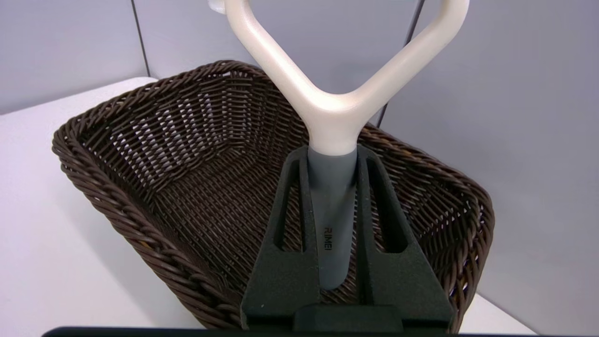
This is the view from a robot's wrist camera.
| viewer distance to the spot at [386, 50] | 24.4 cm |
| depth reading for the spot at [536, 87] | 19.3 cm |
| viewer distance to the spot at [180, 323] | 23.4 cm |
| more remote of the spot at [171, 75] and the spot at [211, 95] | The spot at [171, 75] |
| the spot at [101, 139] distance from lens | 24.7 cm |
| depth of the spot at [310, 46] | 28.8 cm |
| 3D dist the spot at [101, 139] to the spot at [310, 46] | 20.0 cm |
